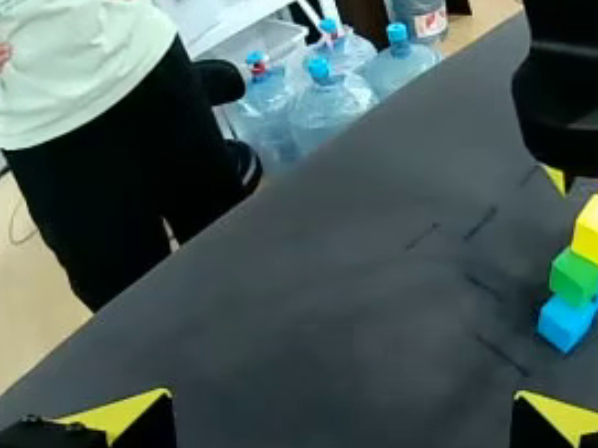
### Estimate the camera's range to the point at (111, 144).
About 63.3 centimetres.

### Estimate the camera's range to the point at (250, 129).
About 148.1 centimetres.

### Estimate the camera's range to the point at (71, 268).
About 71.5 centimetres.

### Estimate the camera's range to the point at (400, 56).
About 131.1 centimetres.

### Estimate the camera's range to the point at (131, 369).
About 40.1 centimetres.

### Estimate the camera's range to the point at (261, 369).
About 36.0 centimetres.

